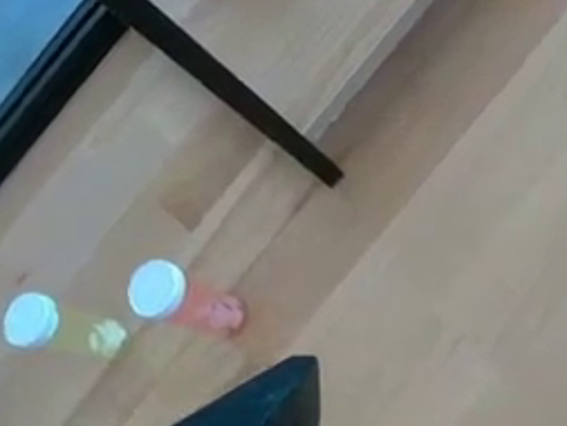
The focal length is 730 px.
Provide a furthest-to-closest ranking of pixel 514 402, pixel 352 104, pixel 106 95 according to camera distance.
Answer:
pixel 106 95 → pixel 352 104 → pixel 514 402

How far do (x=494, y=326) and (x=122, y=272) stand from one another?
0.223m

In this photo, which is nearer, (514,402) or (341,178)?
(514,402)

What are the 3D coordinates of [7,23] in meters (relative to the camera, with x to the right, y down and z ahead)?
(-0.675, -0.470, 2.027)

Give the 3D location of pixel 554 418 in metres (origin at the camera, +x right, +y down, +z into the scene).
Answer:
(0.116, 0.088, 0.292)

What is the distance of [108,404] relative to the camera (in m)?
0.416

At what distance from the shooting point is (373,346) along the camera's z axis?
0.347 meters

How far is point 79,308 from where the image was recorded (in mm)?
448

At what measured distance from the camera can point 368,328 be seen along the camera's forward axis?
1.153 ft

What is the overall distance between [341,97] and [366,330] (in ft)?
0.370

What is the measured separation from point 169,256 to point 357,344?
0.427ft

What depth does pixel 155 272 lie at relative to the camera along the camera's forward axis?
34.9 cm

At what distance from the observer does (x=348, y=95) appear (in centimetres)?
35.4

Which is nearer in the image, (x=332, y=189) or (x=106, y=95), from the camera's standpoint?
(x=332, y=189)

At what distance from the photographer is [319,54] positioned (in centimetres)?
36.3

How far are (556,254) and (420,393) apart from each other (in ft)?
0.296

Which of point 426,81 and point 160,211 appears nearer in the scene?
point 426,81

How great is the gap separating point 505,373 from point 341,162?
0.471 ft

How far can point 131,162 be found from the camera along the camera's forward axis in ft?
1.524

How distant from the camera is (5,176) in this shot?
0.514 metres

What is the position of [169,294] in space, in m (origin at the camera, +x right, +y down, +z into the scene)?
(-0.050, 0.037, 0.341)

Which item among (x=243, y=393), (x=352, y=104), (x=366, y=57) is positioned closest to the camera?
(x=243, y=393)

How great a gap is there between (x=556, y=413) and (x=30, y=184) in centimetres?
35.9
